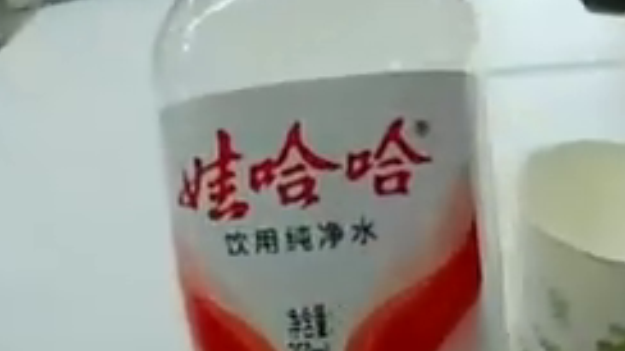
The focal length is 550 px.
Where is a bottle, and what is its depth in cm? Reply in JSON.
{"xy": [316, 34], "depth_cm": 7.0}
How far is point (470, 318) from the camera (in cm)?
7.4
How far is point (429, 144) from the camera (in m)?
0.070
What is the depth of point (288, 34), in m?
0.070
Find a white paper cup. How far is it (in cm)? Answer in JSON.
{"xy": [618, 219], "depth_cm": 17.9}
